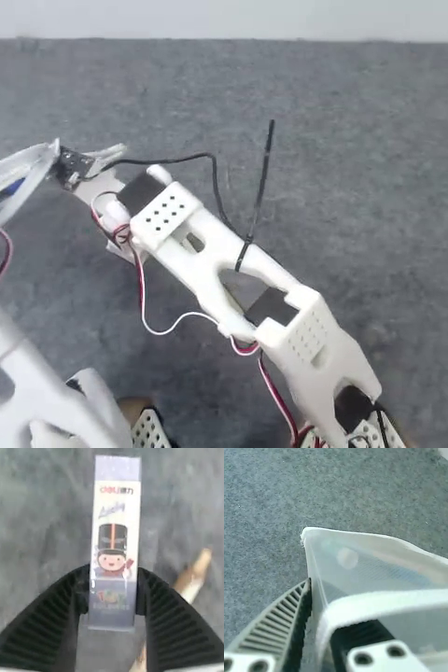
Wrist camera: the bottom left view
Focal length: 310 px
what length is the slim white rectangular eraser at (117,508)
The actual length of the slim white rectangular eraser at (117,508) is close to 68 millimetres.

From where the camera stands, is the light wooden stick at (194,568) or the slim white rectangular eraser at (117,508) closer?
Weighing the light wooden stick at (194,568) against the slim white rectangular eraser at (117,508) for camera distance, the nearer is the slim white rectangular eraser.

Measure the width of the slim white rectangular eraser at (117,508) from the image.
For the slim white rectangular eraser at (117,508), the width is 19 millimetres.

